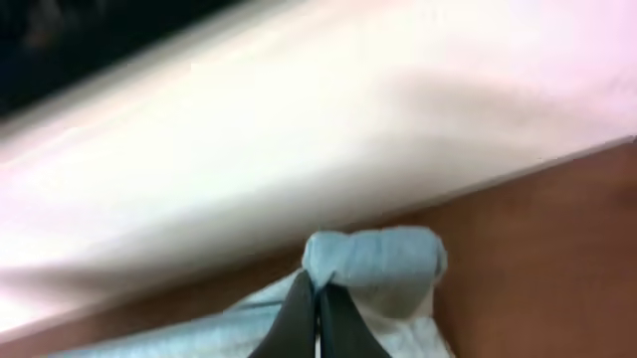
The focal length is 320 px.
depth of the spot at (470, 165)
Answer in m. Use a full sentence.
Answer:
In this image, the depth of the spot at (470, 165) is roughly 0.481 m.
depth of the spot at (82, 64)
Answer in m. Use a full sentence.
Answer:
In this image, the depth of the spot at (82, 64) is roughly 0.349 m.
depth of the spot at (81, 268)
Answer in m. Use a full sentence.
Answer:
In this image, the depth of the spot at (81, 268) is roughly 0.552 m.
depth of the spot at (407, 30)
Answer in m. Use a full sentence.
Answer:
In this image, the depth of the spot at (407, 30) is roughly 0.323 m.
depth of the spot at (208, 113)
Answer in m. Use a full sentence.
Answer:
In this image, the depth of the spot at (208, 113) is roughly 0.367 m.
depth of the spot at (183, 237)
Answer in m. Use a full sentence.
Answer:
In this image, the depth of the spot at (183, 237) is roughly 0.517 m.
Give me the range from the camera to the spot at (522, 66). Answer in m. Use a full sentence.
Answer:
The depth of the spot at (522, 66) is 0.369 m.
